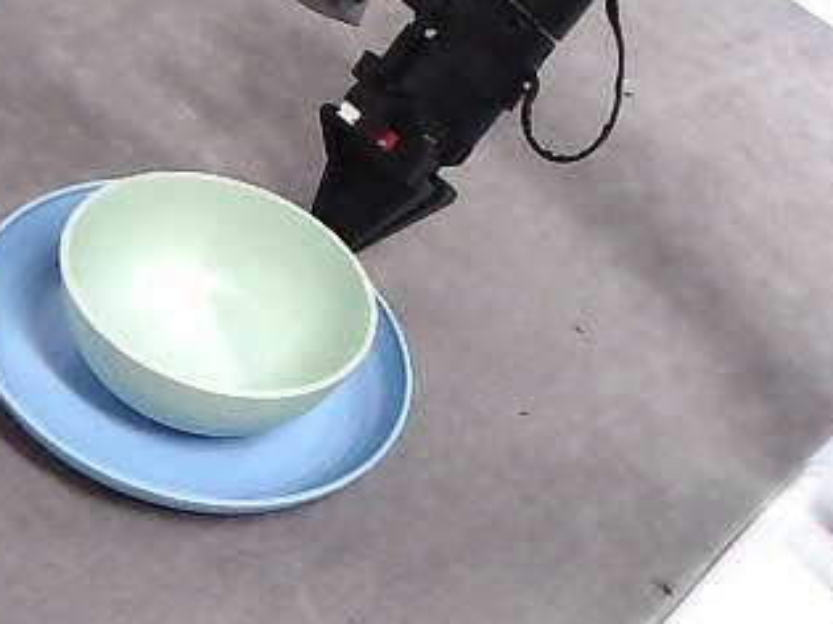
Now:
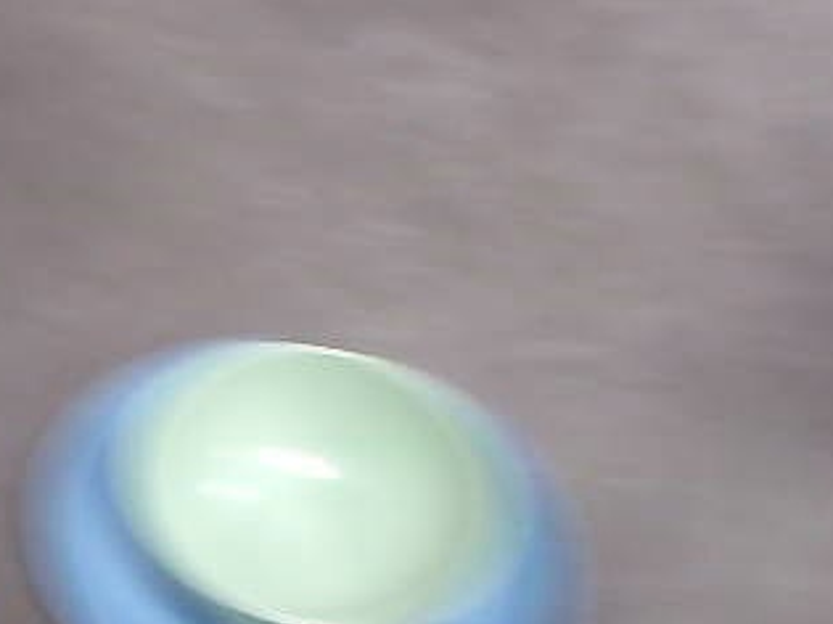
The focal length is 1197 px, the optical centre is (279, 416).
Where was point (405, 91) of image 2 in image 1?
out of view
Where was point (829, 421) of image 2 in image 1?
[413, 297]
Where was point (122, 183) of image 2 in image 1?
out of view
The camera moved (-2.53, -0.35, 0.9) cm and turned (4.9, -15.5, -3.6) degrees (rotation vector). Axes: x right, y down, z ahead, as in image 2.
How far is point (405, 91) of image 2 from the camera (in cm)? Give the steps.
Match in image 1: out of view, so can't triangulate
Depth by eye ≈ 75.1 cm
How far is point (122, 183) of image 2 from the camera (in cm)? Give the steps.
Match in image 1: out of view, so can't triangulate
Depth by eye ≈ 65.3 cm
